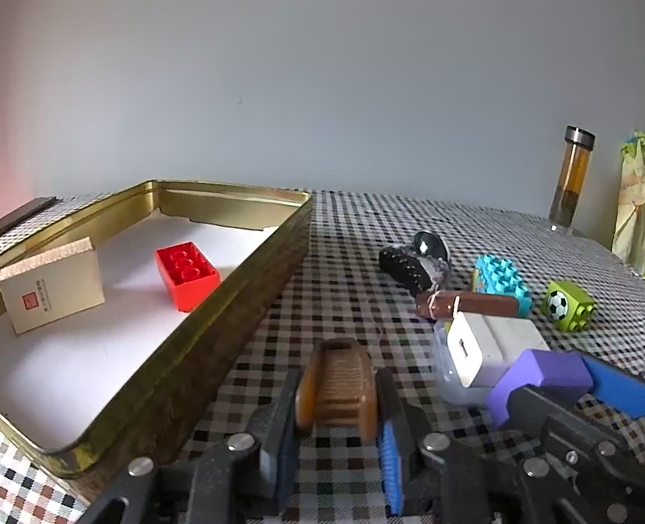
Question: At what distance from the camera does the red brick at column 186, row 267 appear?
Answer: 20.8 cm

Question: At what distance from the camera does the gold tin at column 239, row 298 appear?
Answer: 16.6 cm

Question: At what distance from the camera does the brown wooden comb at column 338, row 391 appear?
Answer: 9.8 cm

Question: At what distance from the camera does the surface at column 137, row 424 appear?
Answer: 9.0 cm

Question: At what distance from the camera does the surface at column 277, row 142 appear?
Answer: 49.6 cm

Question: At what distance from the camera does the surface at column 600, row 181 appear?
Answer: 56.2 cm

